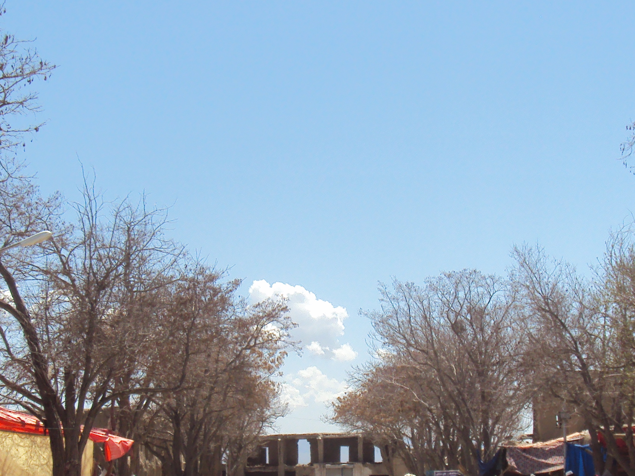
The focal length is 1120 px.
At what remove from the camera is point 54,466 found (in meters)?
23.2

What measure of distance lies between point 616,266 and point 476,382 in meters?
22.2

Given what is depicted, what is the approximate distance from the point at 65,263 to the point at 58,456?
4.08 m

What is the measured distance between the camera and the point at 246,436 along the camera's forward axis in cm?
7339

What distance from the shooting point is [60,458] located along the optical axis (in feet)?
76.3

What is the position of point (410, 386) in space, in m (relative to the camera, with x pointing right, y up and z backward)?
(4.85, -7.80, -58.22)

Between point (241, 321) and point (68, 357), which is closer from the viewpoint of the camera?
point (68, 357)

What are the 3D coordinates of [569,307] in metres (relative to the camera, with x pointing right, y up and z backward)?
(8.18, -2.25, -36.06)

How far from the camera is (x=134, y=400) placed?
34.0 meters

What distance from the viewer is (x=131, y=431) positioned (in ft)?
110

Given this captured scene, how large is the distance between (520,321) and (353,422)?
2965 centimetres

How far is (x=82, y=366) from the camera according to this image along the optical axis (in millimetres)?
22947

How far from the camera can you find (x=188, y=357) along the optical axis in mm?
29898

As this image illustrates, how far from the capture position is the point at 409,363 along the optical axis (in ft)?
185

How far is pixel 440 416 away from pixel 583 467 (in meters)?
14.3

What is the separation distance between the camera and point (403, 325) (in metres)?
57.0

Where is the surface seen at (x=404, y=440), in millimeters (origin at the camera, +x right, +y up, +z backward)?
(5917, -13850, -75650)

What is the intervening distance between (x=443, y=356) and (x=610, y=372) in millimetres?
25296

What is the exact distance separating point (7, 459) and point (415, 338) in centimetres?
3245
